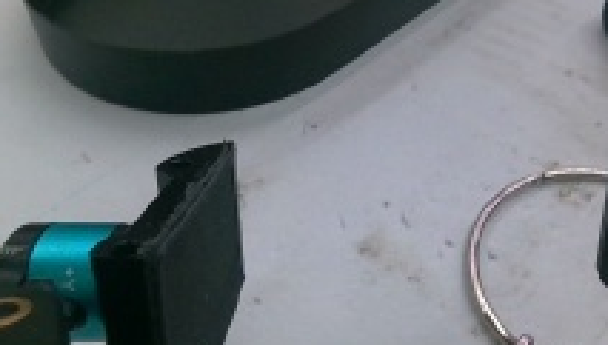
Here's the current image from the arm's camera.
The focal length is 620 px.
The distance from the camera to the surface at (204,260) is 8.8 centimeters.
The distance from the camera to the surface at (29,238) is 8.5 centimeters.
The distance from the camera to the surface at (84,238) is 8.3 centimeters.
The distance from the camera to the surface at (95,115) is 24.2 centimeters.
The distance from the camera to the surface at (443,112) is 23.6 centimeters.
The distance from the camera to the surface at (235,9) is 28.6 centimeters.
